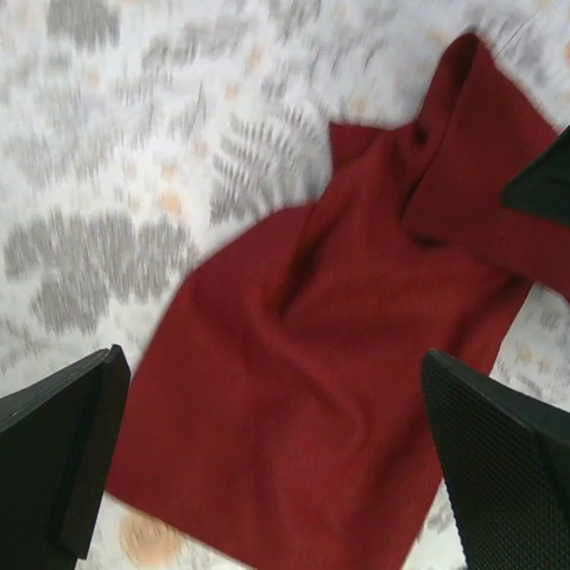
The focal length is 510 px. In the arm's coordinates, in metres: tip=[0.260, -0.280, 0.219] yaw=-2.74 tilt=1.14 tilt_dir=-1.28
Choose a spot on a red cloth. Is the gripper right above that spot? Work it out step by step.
Red cloth: at (273, 456)
Spot straight below the gripper: (203, 393)
Gap right in the picture ≈ 0.048 m
Gap up in the picture ≈ -0.041 m
Picture right, in the arm's axes = (cos(yaw), sin(yaw)) = (cos(-2.74), sin(-2.74)) = (-0.920, -0.391)
Picture up, in the arm's axes = (-sin(yaw), cos(yaw)) = (0.391, -0.920)
Move = gap right × picture right + gap up × picture up = 0.048 × (-0.920, -0.391) + (-0.041) × (0.391, -0.920) = (-0.060, 0.019) m
New position = tip + move = (0.260, -0.280) + (-0.060, 0.019) = (0.200, -0.261) m
Distance to move = √((-0.060)² + 0.019²) = 0.063 m
Lined up (within 0.02 m)? 0.063 ≥ 0.02, so no
